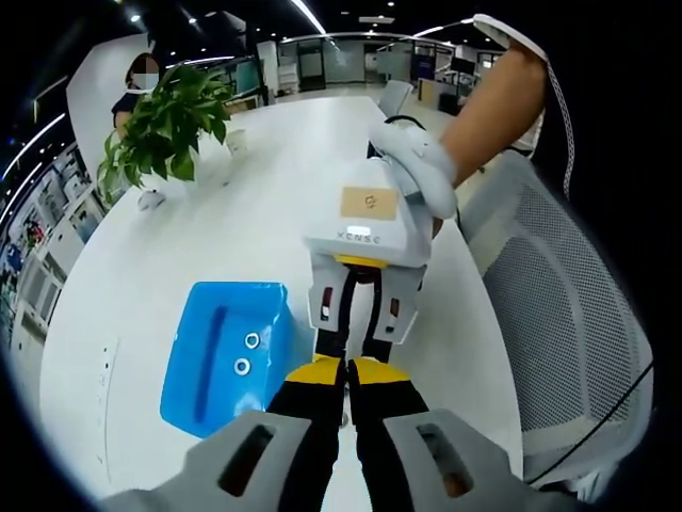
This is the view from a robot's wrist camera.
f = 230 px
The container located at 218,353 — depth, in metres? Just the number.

0.216

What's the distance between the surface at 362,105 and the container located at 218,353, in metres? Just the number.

1.289

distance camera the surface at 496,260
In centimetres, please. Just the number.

32.4

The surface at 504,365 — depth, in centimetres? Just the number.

19.1

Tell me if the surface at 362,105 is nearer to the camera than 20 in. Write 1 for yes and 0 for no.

0

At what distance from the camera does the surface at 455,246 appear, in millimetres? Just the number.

316

